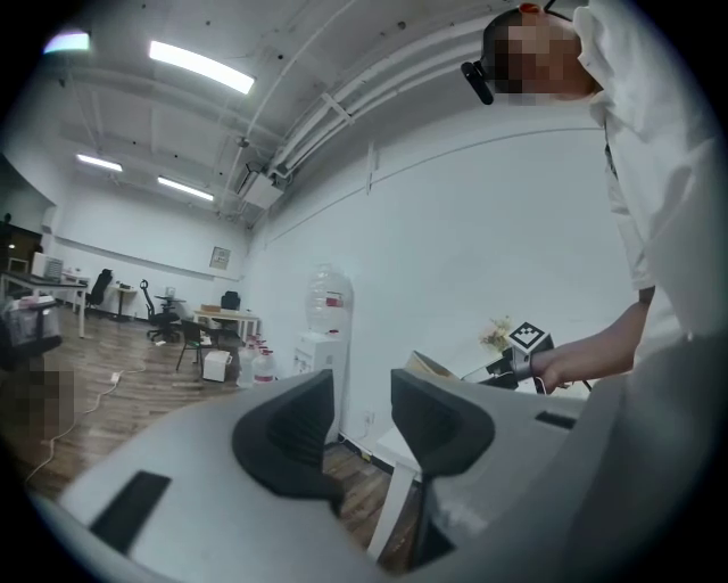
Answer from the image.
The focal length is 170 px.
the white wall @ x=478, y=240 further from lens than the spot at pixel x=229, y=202 No.
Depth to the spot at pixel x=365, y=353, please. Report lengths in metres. 1.112 m.
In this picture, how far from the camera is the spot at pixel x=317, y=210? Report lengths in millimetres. 1968 mm.
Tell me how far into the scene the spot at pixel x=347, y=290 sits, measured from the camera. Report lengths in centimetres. 127.7 cm.
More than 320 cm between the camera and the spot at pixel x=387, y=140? No.
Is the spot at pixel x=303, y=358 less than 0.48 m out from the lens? No.
